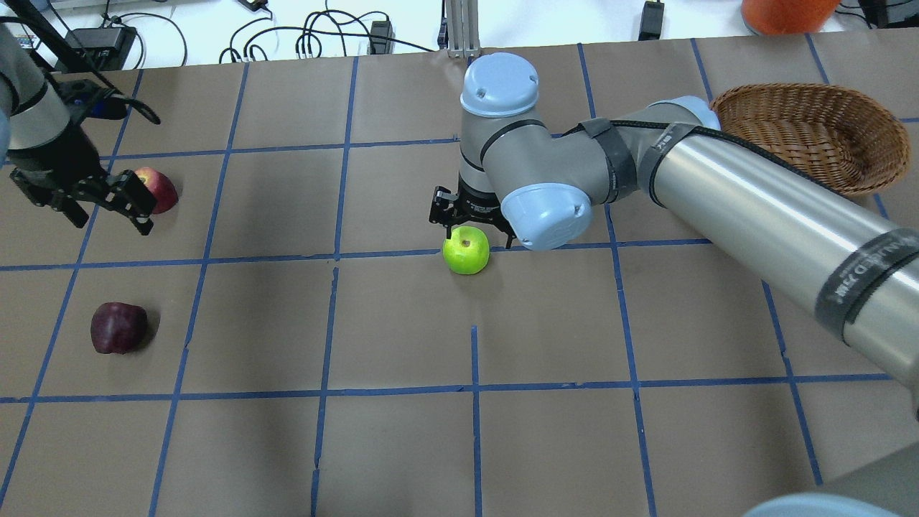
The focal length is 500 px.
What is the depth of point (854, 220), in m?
0.311
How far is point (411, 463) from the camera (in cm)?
74.4
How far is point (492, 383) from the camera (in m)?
0.791
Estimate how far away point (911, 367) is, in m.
0.271
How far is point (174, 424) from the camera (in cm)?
79.3
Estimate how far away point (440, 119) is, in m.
1.004
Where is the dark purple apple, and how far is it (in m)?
(117, 327), 0.790 m
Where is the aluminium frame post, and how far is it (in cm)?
(463, 39), 102.6 cm
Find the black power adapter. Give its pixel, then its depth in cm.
(651, 21), 115.7 cm
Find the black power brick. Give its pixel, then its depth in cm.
(378, 46), 116.8 cm
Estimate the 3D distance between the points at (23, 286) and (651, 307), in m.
1.108
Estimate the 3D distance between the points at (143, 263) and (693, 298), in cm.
96.5
